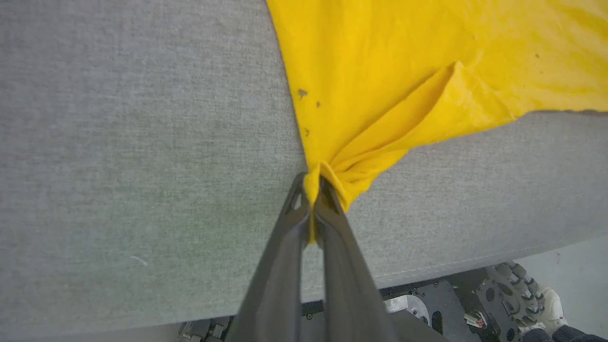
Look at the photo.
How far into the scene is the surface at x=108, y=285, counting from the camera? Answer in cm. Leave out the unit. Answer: 9.6
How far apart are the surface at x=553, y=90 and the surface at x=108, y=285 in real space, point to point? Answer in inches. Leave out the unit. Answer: 11.5
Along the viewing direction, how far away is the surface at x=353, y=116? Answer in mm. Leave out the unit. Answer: 113
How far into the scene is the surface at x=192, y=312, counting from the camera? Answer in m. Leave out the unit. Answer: 0.108
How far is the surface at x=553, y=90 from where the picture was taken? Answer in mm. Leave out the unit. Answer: 159
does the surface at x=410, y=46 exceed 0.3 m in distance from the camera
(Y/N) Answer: N.
